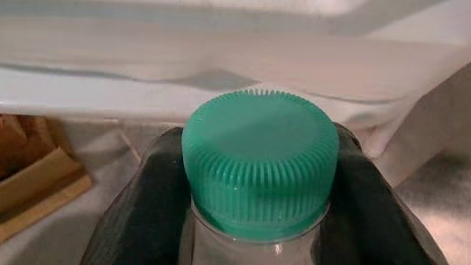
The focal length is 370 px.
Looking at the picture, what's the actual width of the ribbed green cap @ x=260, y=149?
Approximately 2.8 cm
